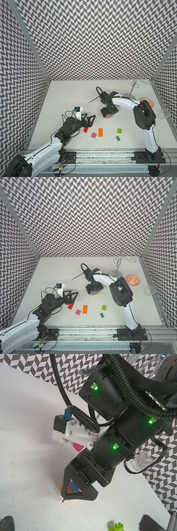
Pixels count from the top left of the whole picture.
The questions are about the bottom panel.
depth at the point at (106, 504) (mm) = 363
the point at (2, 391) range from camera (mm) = 331
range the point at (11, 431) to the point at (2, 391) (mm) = 137
